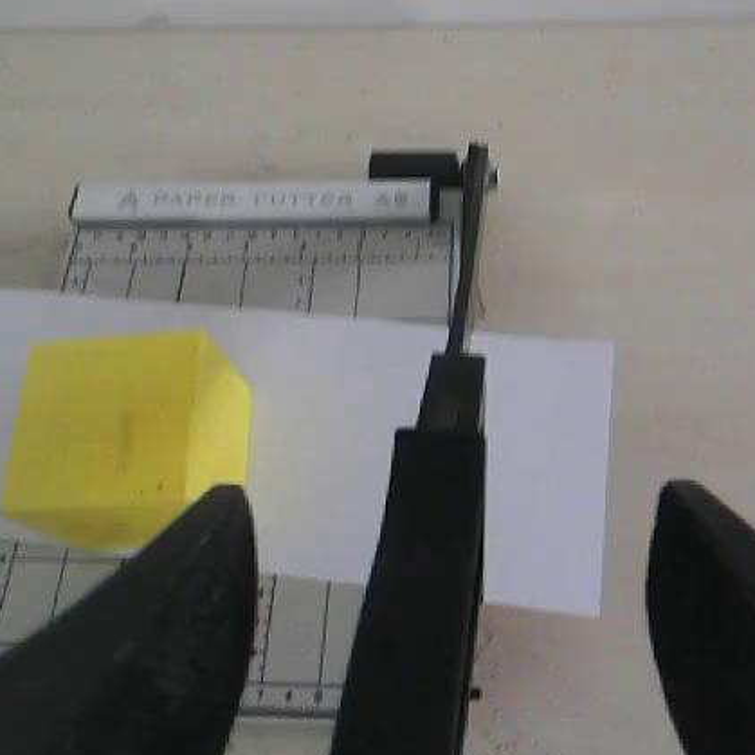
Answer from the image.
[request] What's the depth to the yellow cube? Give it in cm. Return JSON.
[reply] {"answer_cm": 29.0}
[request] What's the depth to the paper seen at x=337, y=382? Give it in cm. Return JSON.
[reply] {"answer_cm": 35.7}
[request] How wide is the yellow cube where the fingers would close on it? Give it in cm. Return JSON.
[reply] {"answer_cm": 8.0}
